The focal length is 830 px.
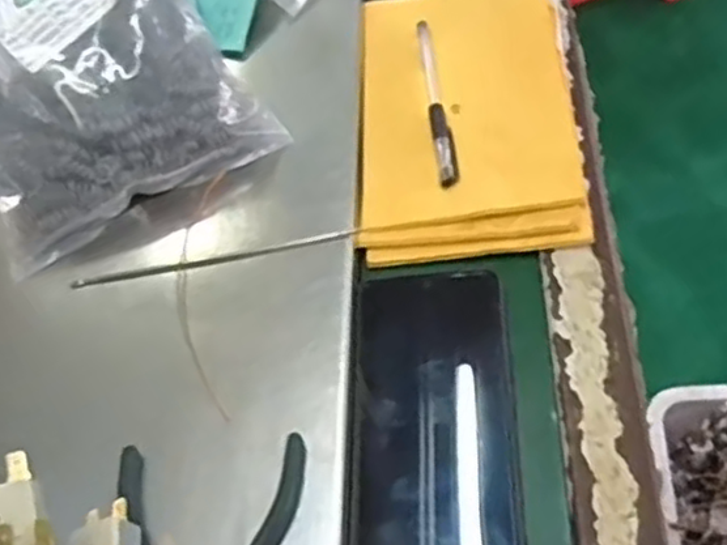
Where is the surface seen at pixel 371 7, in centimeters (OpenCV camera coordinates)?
(0.6, -18.9, 59.4)

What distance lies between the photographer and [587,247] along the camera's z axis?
45.3cm

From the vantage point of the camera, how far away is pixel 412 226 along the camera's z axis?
1.558 feet

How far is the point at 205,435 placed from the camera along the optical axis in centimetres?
40.6

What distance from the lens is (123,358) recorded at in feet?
1.448

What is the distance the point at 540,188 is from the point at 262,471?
221 mm

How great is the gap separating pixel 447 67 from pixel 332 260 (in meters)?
0.171

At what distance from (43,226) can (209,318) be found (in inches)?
5.01

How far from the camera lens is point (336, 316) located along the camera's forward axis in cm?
43.9

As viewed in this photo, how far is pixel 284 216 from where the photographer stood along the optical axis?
491mm

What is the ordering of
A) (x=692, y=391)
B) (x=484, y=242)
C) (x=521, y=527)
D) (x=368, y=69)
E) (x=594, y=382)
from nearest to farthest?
(x=521, y=527)
(x=594, y=382)
(x=484, y=242)
(x=368, y=69)
(x=692, y=391)

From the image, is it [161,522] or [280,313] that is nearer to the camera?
[161,522]

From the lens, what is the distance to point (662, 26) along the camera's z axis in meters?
1.695

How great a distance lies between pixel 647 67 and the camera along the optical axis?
1.644 m

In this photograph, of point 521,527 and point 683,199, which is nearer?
point 521,527

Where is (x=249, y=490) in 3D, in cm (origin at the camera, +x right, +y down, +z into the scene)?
(-5.3, 10.2, 38.2)

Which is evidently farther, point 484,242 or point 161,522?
point 484,242

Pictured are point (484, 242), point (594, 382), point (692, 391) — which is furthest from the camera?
point (692, 391)

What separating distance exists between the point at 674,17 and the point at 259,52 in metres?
1.396

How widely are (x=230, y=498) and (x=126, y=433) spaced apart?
69mm

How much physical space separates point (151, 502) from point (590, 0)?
1.554m

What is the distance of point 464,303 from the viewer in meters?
0.441

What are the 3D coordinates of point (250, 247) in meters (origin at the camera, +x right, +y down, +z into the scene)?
(-0.066, -0.014, 0.480)
